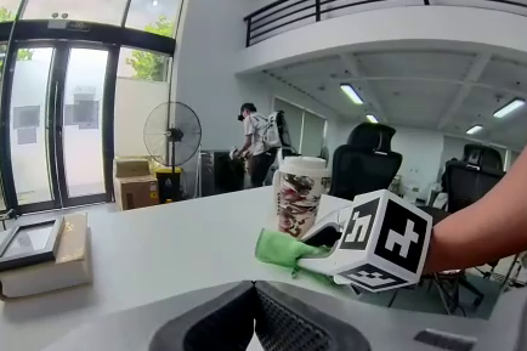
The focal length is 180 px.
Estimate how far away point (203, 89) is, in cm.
290.3
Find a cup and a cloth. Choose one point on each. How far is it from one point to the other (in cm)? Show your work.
Cup: pixel (301, 192), depth: about 30.6 cm
Cloth: pixel (278, 247), depth: about 29.9 cm
Gap in the image plane: about 10.0 cm
Depth gap = 30.6 - 29.9 = 0.7 cm
Straight-line distance = sqrt(gap in the image plane^2 + depth gap^2) = sqrt(10.0^2 + 0.7^2) = 10.0 cm
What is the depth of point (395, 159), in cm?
94.5
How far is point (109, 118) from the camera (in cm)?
221.0
